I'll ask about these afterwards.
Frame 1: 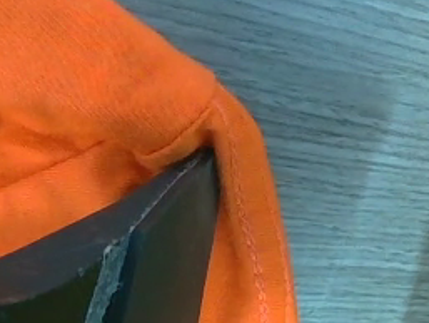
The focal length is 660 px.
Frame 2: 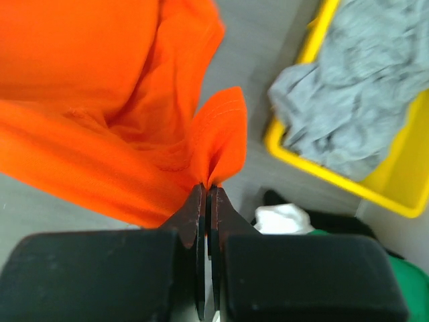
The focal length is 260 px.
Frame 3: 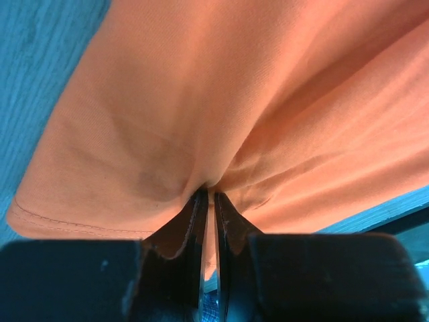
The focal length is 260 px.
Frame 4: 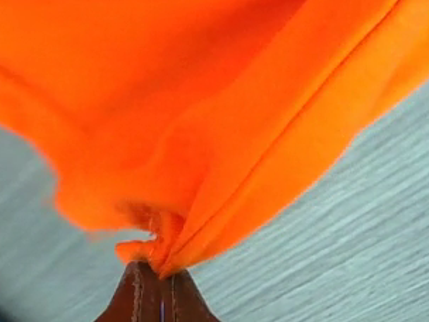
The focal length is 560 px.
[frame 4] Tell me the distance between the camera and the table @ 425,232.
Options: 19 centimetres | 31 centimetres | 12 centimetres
19 centimetres
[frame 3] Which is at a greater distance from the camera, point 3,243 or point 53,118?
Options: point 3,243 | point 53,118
point 3,243
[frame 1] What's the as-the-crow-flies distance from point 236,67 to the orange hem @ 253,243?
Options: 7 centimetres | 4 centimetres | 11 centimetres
4 centimetres
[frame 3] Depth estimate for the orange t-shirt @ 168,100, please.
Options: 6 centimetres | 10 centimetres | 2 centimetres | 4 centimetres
10 centimetres
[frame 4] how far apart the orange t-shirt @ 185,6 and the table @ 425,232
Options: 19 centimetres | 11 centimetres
11 centimetres
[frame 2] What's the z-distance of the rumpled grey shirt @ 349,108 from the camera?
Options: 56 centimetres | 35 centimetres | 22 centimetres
35 centimetres
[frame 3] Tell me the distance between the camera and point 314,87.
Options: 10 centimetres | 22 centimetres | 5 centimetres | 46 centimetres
10 centimetres
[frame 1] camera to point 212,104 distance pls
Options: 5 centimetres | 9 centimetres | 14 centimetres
14 centimetres
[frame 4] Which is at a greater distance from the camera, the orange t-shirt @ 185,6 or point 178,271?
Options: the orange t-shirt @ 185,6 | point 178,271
the orange t-shirt @ 185,6
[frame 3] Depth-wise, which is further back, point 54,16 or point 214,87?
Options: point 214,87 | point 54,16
point 214,87
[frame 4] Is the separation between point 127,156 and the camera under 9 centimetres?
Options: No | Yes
No
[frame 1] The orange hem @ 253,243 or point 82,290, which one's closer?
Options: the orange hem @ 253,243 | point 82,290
point 82,290
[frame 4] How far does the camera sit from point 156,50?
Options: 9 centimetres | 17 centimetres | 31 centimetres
17 centimetres
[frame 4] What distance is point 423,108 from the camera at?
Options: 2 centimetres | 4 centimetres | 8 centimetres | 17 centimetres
17 centimetres
